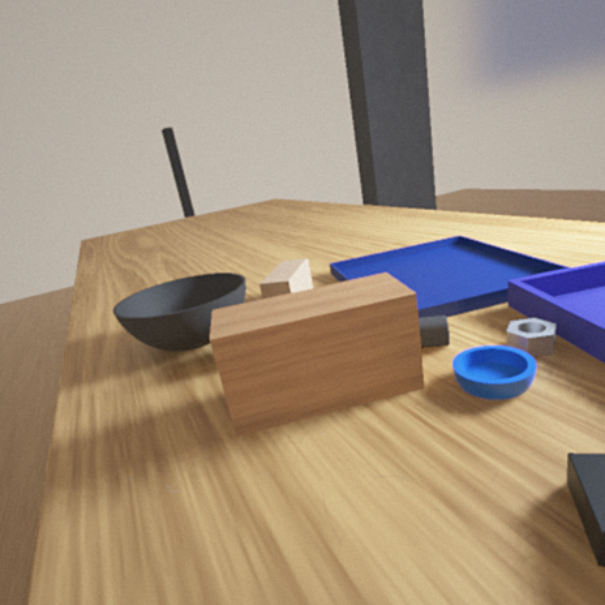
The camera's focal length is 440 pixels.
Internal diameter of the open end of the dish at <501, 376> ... 44 mm
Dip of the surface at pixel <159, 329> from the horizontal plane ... 71°
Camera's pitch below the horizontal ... 19°
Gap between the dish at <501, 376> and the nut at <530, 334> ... 15 mm
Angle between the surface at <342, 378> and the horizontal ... 90°
